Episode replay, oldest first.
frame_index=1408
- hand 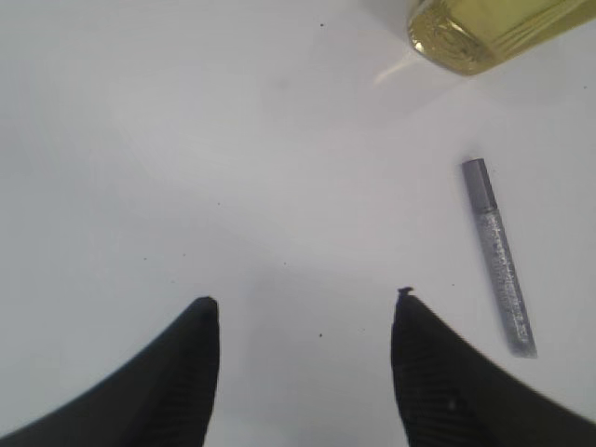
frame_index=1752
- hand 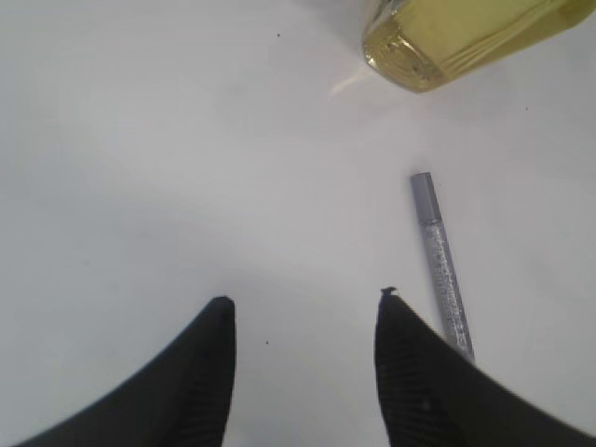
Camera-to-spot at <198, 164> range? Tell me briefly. Roughly 26.2cm.
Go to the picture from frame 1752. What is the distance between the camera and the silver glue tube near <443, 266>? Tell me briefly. Depth: 28.9cm.
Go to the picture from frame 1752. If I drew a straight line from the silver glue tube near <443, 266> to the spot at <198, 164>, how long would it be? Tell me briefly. Close to 16.3cm.
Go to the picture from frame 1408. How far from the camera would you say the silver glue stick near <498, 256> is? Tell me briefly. 28.0cm or so.
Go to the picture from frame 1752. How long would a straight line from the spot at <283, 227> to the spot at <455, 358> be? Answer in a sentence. The distance is about 19.0cm.
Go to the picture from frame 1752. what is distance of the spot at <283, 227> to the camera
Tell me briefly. Close to 27.3cm.
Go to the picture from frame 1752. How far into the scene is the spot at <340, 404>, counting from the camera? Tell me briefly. About 28.1cm.
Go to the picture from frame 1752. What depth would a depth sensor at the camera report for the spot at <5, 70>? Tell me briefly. 23.9cm from the camera.
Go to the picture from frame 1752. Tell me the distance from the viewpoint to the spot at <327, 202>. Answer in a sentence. The depth is 28.0cm.
